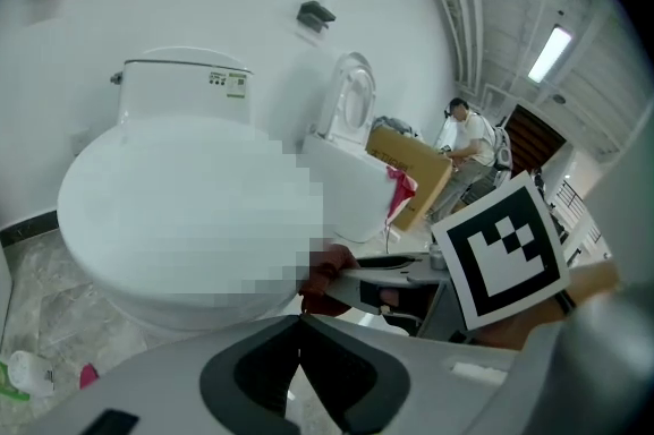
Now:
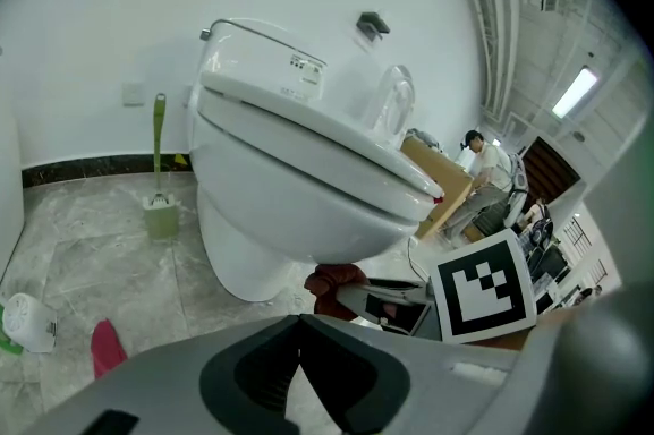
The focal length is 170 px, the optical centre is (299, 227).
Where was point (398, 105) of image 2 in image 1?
[358, 96]
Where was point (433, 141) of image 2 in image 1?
[405, 126]
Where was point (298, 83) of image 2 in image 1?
[223, 100]
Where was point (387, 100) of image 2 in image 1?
[341, 93]
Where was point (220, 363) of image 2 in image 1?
on the gripper
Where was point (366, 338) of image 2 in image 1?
on the gripper
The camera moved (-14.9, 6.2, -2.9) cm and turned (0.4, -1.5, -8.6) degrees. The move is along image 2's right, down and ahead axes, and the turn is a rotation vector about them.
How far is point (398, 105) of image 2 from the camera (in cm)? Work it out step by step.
In image 1: (358, 96)
Lens distortion: too large to triangulate
Depth: about 89.0 cm
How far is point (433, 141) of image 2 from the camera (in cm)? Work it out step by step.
In image 1: (405, 126)
Lens distortion: too large to triangulate
Depth: about 115.5 cm
